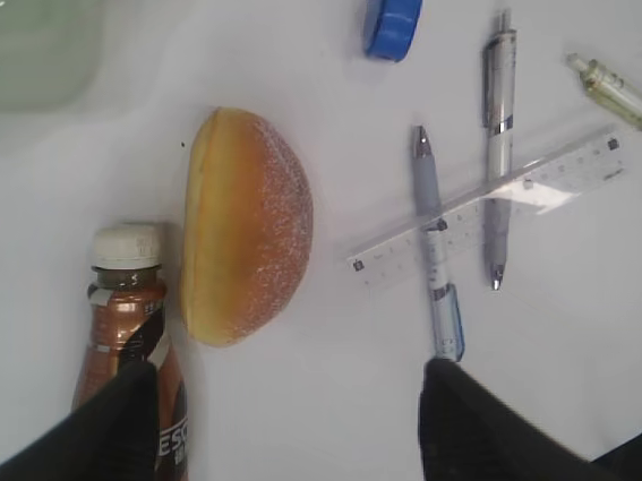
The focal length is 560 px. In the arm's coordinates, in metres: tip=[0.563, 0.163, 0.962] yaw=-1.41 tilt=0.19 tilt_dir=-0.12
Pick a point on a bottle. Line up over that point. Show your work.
Bottle: at (134, 328)
Where the gripper would land: (272, 271)
Gap right in the picture: about -0.065 m
Gap up in the picture: about -0.030 m
Picture right, in the arm's axes = (cos(yaw), sin(yaw)) = (cos(-1.41), sin(-1.41)) = (0.160, -0.987)
Picture up, in the arm's axes = (-sin(yaw), cos(yaw)) = (0.987, 0.160)
Move = gap right * picture right + gap up * picture up = -0.065 * (0.160, -0.987) + (-0.030) * (0.987, 0.160) = (-0.040, 0.059) m
Goal = tip + move = (0.563, 0.163) + (-0.040, 0.059) = (0.523, 0.222) m
Distance to move = sqrt((-0.040)^2 + 0.059^2) = 0.071 m
Lined up already (within 0.02 m)? 0.071 >= 0.02, so no
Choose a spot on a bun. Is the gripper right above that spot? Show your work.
Bun: at (247, 226)
Where the gripper would land: (272, 271)
Gap right in the picture: about -0.012 m
Gap up in the picture: about 0.020 m
Picture right, in the arm's axes = (cos(yaw), sin(yaw)) = (cos(-1.41), sin(-1.41)) = (0.160, -0.987)
Picture up, in the arm's axes = (-sin(yaw), cos(yaw)) = (0.987, 0.160)
Move = gap right * picture right + gap up * picture up = -0.012 * (0.160, -0.987) + 0.020 * (0.987, 0.160) = (0.018, 0.015) m
Goal = tip + move = (0.563, 0.163) + (0.018, 0.015) = (0.581, 0.178) m
Distance to move = sqrt(0.018^2 + 0.015^2) = 0.023 m
Lined up (within 0.02 m)? 0.023 >= 0.02, so no
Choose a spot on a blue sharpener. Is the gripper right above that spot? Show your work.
Blue sharpener: at (393, 25)
Where the gripper would land: (272, 271)
Gap right in the picture: about 0.056 m
Gap up in the picture: about 0.110 m
Picture right, in the arm's axes = (cos(yaw), sin(yaw)) = (cos(-1.41), sin(-1.41)) = (0.160, -0.987)
Picture up, in the arm's axes = (-sin(yaw), cos(yaw)) = (0.987, 0.160)
Move = gap right * picture right + gap up * picture up = 0.056 * (0.160, -0.987) + 0.110 * (0.987, 0.160) = (0.118, -0.038) m
Goal = tip + move = (0.563, 0.163) + (0.118, -0.038) = (0.681, 0.125) m
Distance to move = sqrt(0.118^2 + (-0.038)^2) = 0.124 m
Lined up (within 0.02 m)? 0.124 >= 0.02, so no
